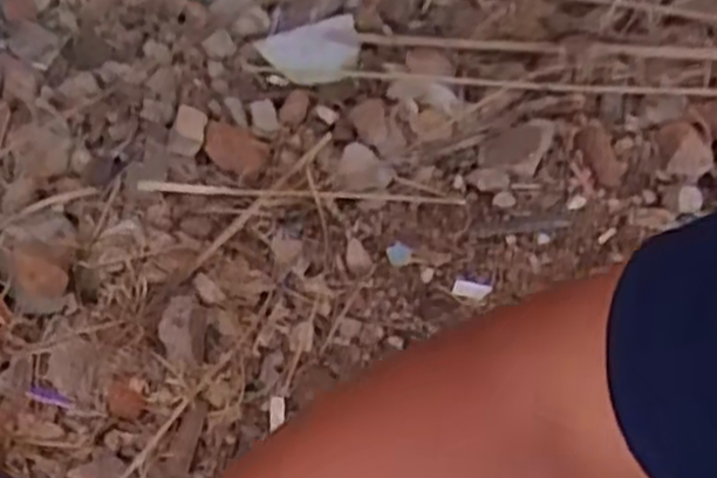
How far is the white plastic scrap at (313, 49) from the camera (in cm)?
130.0
